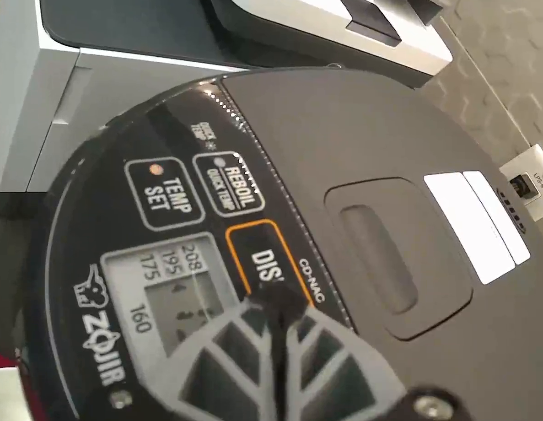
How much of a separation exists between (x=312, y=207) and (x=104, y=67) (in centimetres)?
21.0

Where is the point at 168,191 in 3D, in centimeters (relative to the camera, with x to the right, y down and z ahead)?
(-2.9, -0.5, 12.4)

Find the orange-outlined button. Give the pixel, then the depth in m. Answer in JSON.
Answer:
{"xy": [260, 253], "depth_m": 0.128}

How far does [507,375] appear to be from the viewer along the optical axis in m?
0.16

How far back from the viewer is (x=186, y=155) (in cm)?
13.5

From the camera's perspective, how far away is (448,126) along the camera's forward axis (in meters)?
0.25

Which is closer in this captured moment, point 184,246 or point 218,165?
point 184,246

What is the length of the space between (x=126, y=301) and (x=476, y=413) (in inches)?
4.80

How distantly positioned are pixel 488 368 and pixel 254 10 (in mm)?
250

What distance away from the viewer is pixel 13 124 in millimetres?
318

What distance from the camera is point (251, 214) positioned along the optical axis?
13.4cm

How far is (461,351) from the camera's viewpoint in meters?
0.15

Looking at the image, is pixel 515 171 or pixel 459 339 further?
pixel 515 171

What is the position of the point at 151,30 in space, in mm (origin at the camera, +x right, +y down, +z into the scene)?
(-86, -128, 307)

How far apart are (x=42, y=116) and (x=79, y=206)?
0.24 meters

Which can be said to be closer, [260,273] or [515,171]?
[260,273]

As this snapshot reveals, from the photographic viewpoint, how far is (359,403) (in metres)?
0.08

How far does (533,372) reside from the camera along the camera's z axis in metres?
0.18
